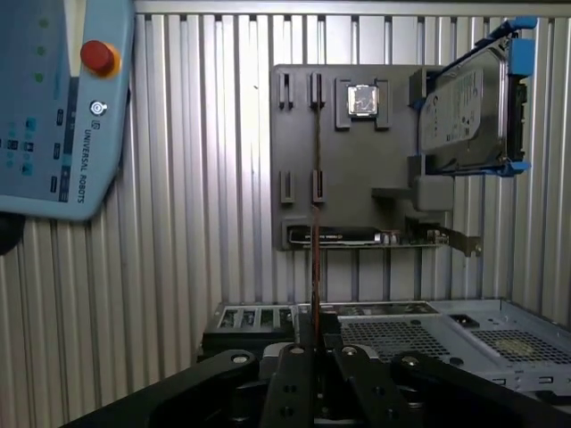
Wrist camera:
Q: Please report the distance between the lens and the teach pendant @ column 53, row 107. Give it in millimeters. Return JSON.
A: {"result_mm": 374}
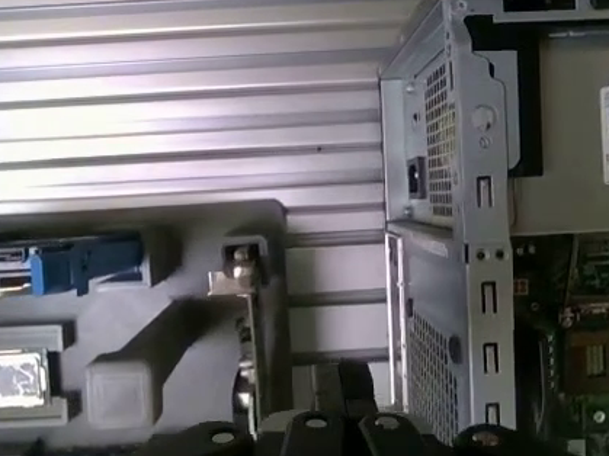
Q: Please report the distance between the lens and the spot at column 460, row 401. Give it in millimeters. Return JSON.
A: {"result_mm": 224}
